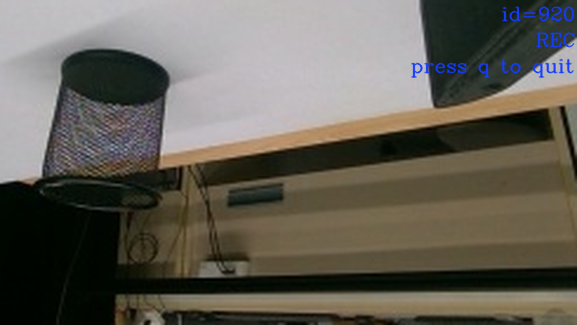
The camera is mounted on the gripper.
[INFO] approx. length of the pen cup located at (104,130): 12.7 cm
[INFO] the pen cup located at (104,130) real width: 7.8 cm
